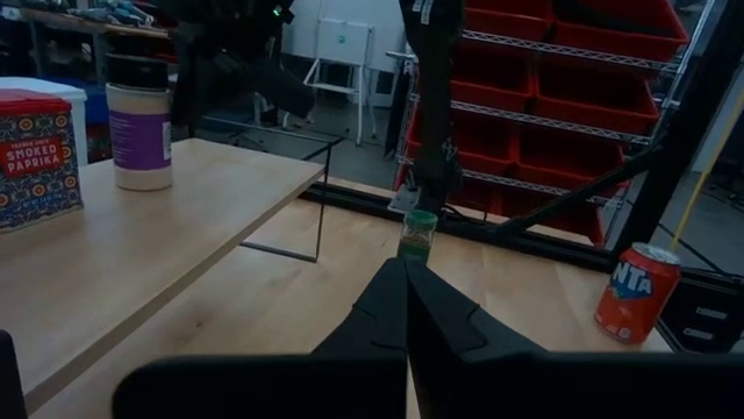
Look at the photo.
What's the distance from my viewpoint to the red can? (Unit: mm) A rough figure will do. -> 474 mm.
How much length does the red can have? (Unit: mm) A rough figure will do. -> I'd say 132 mm.
